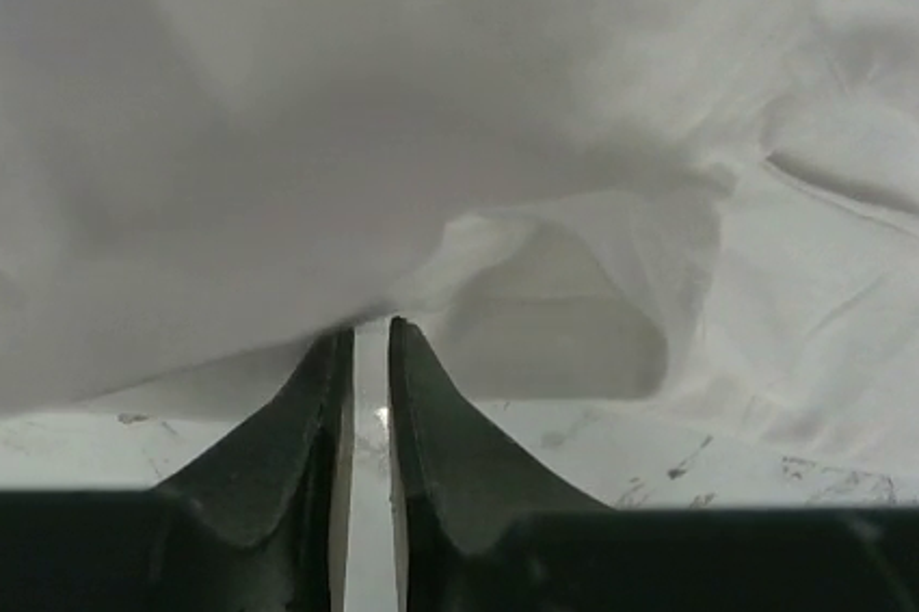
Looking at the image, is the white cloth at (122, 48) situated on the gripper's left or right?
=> Left.
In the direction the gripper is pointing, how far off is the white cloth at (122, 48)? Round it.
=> 3cm.
